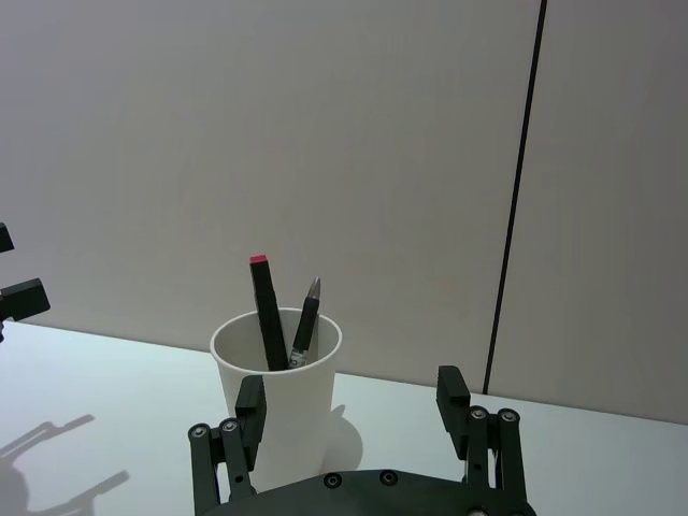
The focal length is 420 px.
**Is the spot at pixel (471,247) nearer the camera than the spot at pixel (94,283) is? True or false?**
true

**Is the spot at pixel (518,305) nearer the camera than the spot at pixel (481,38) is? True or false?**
false

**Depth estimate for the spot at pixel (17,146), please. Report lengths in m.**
approx. 0.450 m

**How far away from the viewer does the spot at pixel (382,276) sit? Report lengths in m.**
approx. 0.399 m

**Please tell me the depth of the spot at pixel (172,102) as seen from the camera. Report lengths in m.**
approx. 0.394 m

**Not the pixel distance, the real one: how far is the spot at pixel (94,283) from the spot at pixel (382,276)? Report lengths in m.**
approx. 0.338 m

